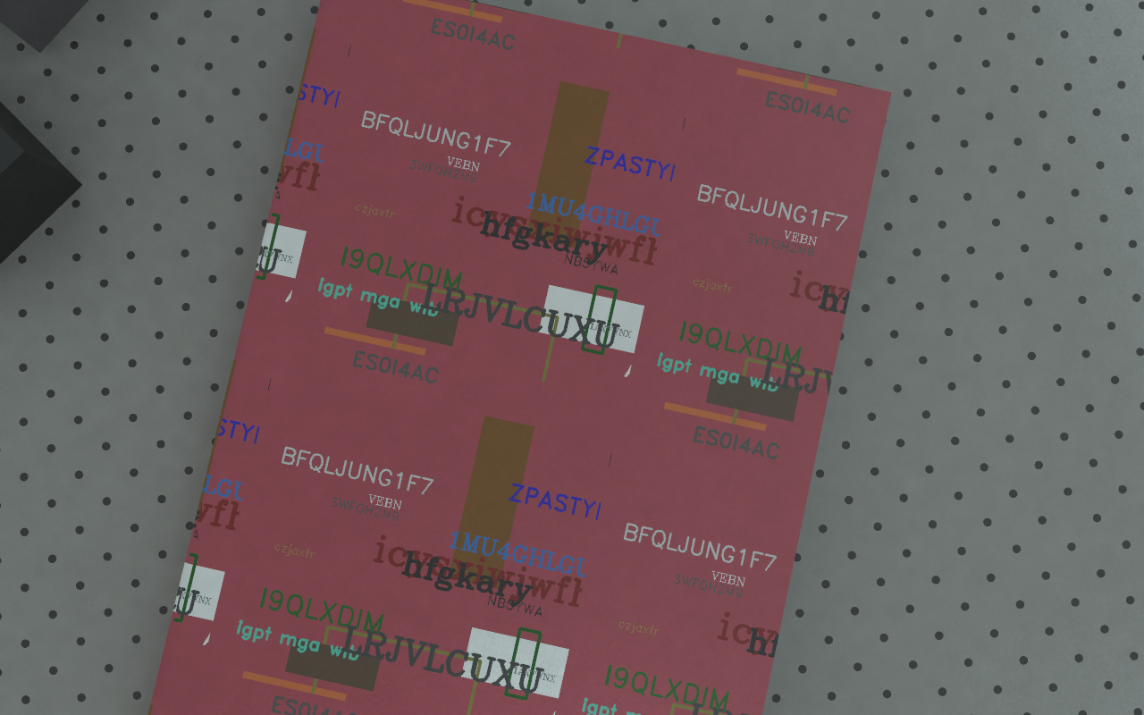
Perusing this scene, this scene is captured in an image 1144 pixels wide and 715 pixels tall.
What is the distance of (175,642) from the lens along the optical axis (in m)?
0.39

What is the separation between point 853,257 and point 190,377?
19.5 centimetres

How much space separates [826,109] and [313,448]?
0.17 metres

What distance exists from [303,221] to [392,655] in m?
0.12

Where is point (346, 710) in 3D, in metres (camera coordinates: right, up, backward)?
(-0.062, -0.097, -0.386)

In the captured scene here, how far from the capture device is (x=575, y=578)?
0.39m

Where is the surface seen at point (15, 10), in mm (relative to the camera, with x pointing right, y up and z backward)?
(-156, 97, -394)

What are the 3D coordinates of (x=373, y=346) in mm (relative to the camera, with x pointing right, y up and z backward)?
(-56, 3, -394)

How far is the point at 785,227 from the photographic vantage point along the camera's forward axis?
15.61 inches

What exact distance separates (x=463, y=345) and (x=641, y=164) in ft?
0.23

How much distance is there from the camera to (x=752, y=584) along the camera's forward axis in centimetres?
38.9

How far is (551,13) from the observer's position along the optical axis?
424 mm

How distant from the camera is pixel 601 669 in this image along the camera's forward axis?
387 mm

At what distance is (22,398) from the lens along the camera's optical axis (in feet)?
1.36

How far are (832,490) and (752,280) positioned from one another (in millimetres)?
68

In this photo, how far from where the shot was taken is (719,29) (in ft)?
1.39

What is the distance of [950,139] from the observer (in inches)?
16.56

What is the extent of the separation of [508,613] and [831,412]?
0.11 meters
